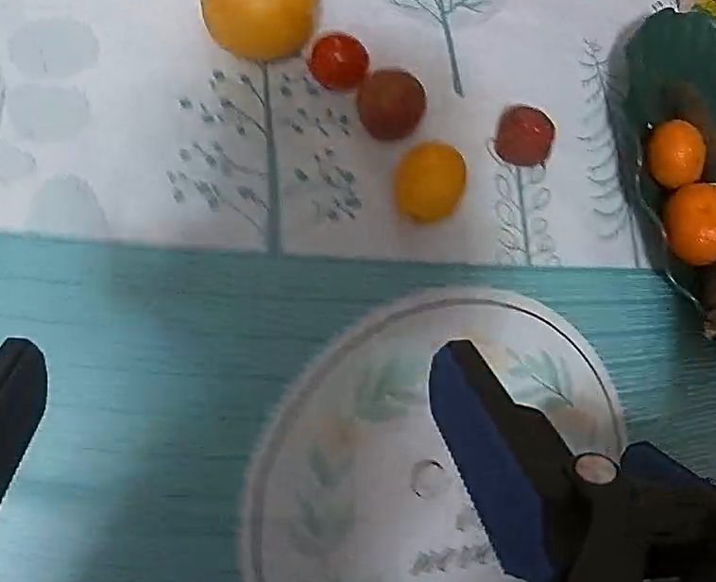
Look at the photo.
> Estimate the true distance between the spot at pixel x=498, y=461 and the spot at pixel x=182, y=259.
The distance is about 17.3 centimetres.
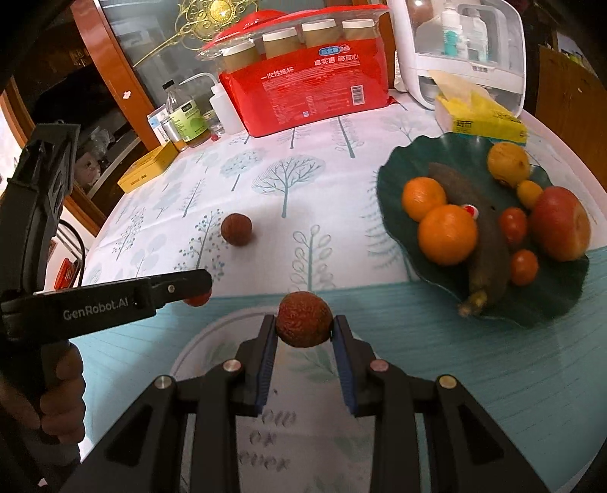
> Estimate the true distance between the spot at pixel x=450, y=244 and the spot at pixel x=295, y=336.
The distance is about 11.3 centimetres.
